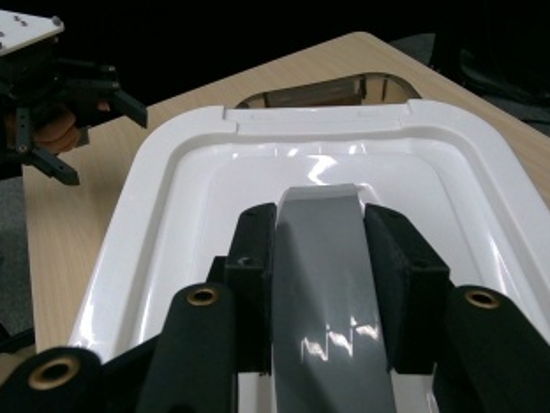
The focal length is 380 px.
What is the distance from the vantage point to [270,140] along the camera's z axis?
177mm

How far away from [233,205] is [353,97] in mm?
256

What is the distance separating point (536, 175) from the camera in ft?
1.380

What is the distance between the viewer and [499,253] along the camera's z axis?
0.417 ft

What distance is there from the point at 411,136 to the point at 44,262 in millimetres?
413

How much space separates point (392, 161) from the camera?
16.6 cm

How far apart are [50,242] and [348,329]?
1.494 ft

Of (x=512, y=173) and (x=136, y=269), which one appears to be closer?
(x=136, y=269)

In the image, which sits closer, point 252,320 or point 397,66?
point 252,320

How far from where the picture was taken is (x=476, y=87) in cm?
164.6

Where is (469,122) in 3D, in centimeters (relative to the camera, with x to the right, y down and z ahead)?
(9.0, -3.9, 17.5)

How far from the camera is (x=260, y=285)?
73mm

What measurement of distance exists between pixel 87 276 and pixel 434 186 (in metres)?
0.370

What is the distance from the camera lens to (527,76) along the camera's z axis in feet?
5.079

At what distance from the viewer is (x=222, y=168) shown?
0.170 metres

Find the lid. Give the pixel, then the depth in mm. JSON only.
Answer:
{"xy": [473, 187], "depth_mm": 154}

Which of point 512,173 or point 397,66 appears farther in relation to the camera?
point 397,66

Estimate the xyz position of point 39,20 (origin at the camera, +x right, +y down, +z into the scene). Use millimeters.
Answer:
(-204, -161, 333)
